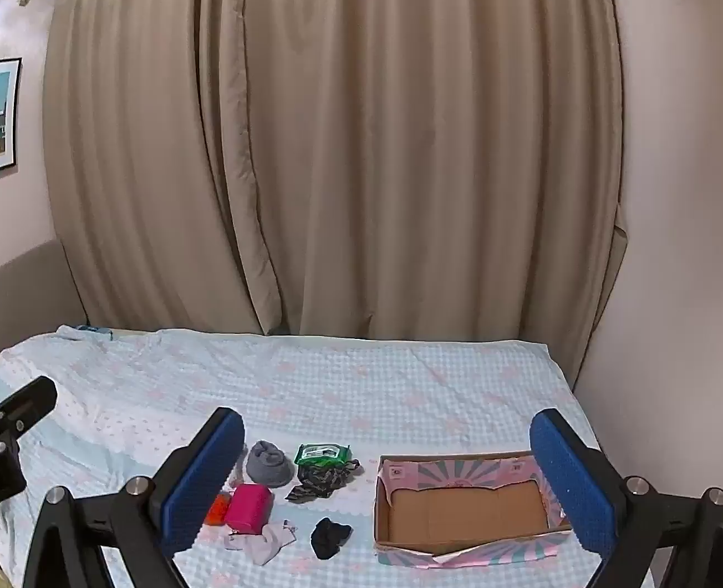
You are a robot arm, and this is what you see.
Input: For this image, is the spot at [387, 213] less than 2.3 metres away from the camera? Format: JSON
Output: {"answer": true}
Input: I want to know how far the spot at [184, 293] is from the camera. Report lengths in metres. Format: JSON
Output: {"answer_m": 1.057}
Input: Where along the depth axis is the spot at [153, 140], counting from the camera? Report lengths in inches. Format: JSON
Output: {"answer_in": 33.2}
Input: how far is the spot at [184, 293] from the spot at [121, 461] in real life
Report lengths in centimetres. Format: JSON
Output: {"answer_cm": 61.8}
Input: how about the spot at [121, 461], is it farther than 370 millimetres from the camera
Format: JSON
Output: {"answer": true}
